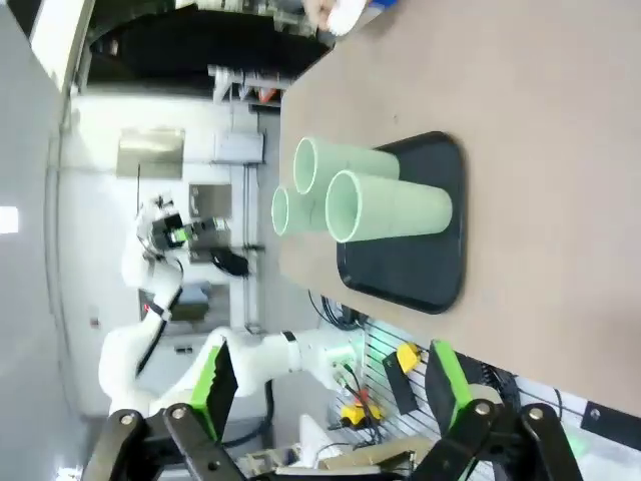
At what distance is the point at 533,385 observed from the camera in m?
0.504

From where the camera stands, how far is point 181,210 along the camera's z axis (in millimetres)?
3937

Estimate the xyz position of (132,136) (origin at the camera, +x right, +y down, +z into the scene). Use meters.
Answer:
(-2.202, -1.279, 3.620)

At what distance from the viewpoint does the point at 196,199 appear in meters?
3.985

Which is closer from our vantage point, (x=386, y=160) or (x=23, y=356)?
(x=386, y=160)

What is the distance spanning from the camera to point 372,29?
2.089ft

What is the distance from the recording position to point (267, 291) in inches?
162.68

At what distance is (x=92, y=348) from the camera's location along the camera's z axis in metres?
3.588

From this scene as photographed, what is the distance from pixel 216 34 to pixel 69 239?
2.960m

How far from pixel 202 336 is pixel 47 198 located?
2389 mm

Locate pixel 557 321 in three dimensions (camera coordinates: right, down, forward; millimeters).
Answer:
(252, 79, 335)

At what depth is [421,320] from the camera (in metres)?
0.548

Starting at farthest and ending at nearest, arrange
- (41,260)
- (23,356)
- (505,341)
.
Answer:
(41,260)
(23,356)
(505,341)

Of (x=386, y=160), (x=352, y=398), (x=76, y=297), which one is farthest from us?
(x=76, y=297)

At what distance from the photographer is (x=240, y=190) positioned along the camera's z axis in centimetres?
420.1

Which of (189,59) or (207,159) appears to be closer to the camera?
(189,59)

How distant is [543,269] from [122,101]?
4450 mm

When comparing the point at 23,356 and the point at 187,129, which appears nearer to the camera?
the point at 23,356

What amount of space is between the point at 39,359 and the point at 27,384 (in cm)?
43.7

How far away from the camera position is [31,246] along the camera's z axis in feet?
8.858

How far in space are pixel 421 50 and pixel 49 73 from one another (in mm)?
3838

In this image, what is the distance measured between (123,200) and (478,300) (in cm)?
409.9

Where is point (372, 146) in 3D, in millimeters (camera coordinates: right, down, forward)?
(87, -192, 663)
